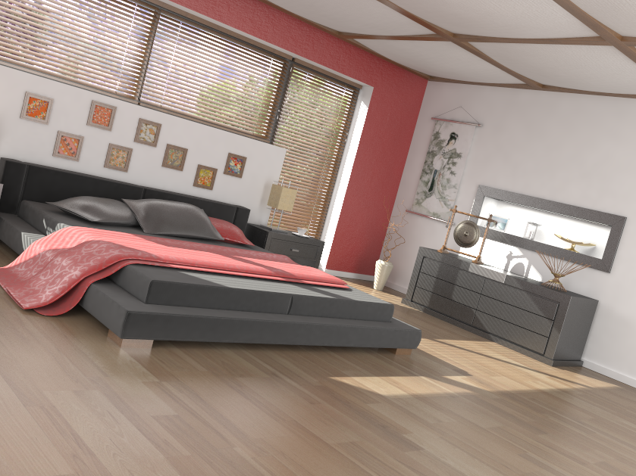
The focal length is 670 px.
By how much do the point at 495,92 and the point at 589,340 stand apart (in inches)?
107

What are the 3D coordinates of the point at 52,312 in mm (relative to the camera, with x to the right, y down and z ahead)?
(-1332, 373, 3410)

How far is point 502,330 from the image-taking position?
19.4 feet

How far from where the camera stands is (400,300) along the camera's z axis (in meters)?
6.94

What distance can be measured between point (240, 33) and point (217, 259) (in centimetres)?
286

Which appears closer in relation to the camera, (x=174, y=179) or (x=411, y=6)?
(x=411, y=6)

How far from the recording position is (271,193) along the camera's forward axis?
6381mm

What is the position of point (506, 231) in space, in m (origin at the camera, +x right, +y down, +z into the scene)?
(1.97, -0.07, 6.96)

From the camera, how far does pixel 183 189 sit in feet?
19.5

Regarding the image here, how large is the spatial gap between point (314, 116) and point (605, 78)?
293 centimetres

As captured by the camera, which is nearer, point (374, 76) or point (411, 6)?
point (411, 6)

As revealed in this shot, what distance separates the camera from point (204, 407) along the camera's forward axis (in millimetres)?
2720

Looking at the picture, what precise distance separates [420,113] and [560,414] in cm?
446

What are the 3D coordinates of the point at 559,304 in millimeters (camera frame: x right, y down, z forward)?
(2018, 556, 5560)

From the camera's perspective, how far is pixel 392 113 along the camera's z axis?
7478mm

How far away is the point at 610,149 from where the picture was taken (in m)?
6.00

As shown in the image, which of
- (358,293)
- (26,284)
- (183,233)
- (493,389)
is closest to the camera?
(26,284)

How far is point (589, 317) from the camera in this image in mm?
5788

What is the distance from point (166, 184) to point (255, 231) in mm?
929

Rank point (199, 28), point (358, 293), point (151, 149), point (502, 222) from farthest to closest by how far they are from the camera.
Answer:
point (502, 222) > point (199, 28) > point (151, 149) > point (358, 293)

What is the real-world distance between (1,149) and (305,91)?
9.95ft

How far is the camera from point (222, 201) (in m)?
6.23
